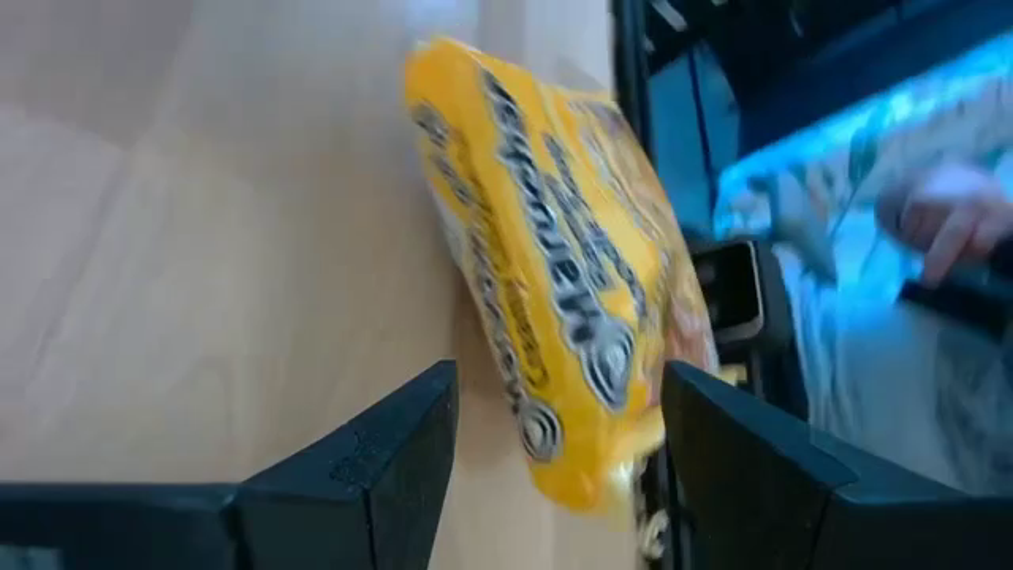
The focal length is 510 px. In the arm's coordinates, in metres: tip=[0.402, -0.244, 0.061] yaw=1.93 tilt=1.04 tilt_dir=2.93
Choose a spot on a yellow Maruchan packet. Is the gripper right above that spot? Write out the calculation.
Yellow Maruchan packet: pixel (564, 238)
Where the gripper would land: (411, 422)
Offset right in the image ≈ 0.009 m
Offset up in the image ≈ 0.042 m
Image right, in the arm's axes = (cos(yaw), sin(yaw)) = (cos(1.93), sin(1.93)) = (-0.352, 0.936)
Image up, in the arm's axes = (-sin(yaw), cos(yaw)) = (-0.936, -0.352)
Move = offset right * image right + offset up * image up = 0.009 * (-0.352, 0.936) + 0.042 * (-0.936, -0.352) = (-0.042, -0.006) m
New position = tip + move = (0.402, -0.244) + (-0.042, -0.006) = (0.360, -0.250) m
Distance to move = sqrt((-0.042)^2 + (-0.006)^2) = 0.042 m
Lined up (within 0.02 m)? 0.042 >= 0.02, so no
